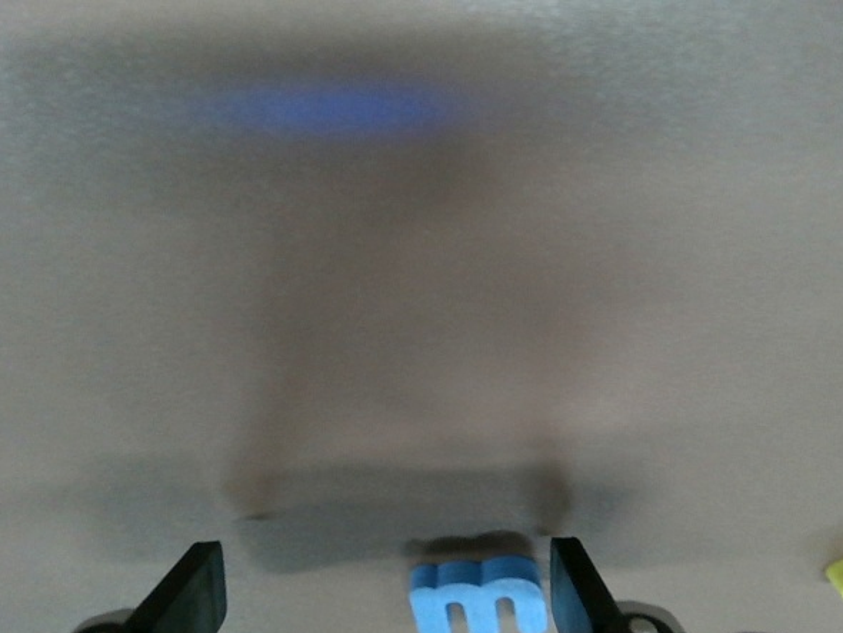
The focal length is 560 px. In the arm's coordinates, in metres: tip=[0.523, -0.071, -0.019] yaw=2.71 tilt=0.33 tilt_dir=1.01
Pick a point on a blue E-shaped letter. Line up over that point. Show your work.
Blue E-shaped letter: at (479, 602)
Where the gripper would land: (390, 546)
Gap right in the image ≈ 0.025 m
Gap up in the image ≈ 0.000 m
Image right, in the arm's axes = (cos(yaw), sin(yaw)) = (cos(2.71), sin(2.71)) = (-0.908, 0.418)
Image up, in the arm's axes = (-sin(yaw), cos(yaw)) = (-0.418, -0.908)
Move = gap right × image right + gap up × image up = 0.025 × (-0.908, 0.418) + 0.000 × (-0.418, -0.908) = (-0.023, 0.010) m
New position = tip + move = (0.523, -0.071) + (-0.023, 0.010) = (0.500, -0.061) m
Length of the move = √((-0.023)² + 0.010²) = 0.025 m
Already lined up (within 0.02 m)? 0.025 ≥ 0.02, so no
